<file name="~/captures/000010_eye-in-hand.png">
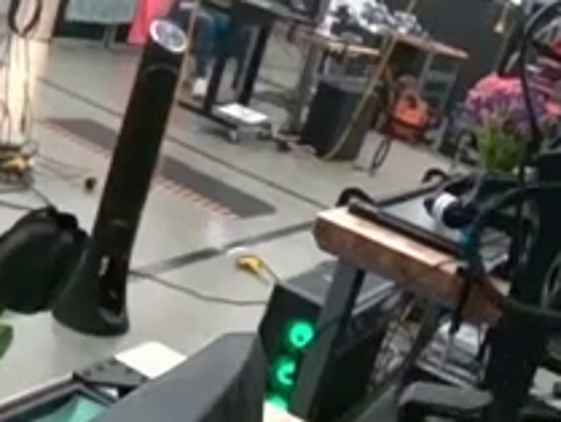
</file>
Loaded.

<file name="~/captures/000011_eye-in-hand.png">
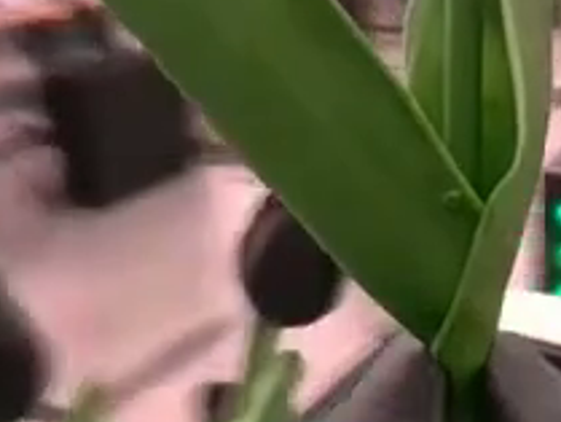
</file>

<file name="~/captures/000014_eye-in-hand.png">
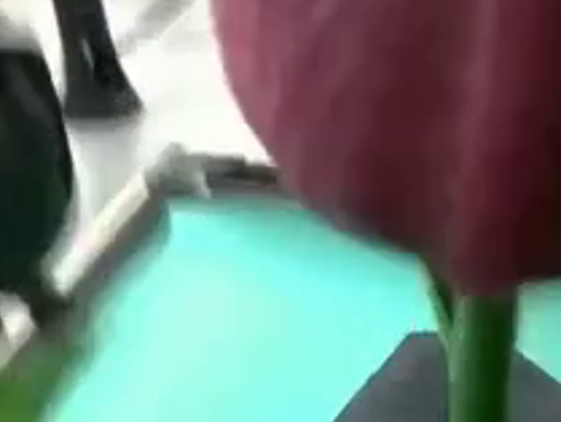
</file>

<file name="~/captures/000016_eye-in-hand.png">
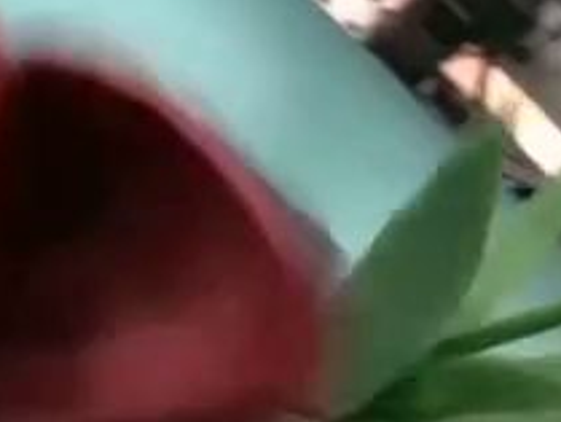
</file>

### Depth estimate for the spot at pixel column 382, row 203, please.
1.9 feet.

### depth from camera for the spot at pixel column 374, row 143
It's about 2.0 feet away.

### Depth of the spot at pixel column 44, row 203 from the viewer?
About 0.3 feet.

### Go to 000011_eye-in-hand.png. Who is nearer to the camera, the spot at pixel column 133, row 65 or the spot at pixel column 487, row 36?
Going with the spot at pixel column 487, row 36.

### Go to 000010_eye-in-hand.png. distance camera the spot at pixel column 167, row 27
I'd say 9.4 feet.

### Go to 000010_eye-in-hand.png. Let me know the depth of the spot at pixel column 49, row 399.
2.7 feet from the camera.

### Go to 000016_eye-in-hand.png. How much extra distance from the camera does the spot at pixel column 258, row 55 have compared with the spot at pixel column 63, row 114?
The gap is 1.6 feet.

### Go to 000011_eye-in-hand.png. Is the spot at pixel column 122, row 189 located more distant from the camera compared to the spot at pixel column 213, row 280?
Yes

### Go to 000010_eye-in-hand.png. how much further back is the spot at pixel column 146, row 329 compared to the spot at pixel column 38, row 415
by 7.4 feet

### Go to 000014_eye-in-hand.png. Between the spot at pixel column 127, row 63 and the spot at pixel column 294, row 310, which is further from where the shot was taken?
The spot at pixel column 127, row 63, it's more distant.

